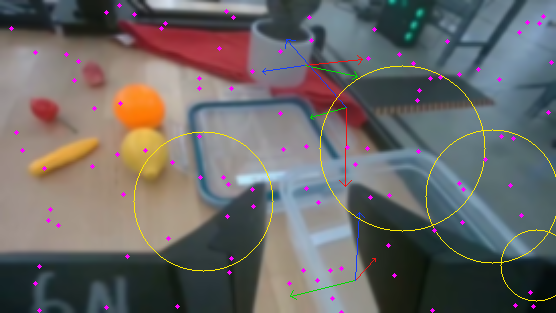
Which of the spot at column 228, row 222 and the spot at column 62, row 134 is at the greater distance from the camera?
That's the spot at column 62, row 134.
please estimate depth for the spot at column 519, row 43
Maybe 352.7 cm.
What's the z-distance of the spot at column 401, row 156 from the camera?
It's 27.4 cm away.
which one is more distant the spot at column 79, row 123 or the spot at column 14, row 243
That would be the spot at column 79, row 123.
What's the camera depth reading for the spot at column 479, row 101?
Its depth is about 231.2 cm.
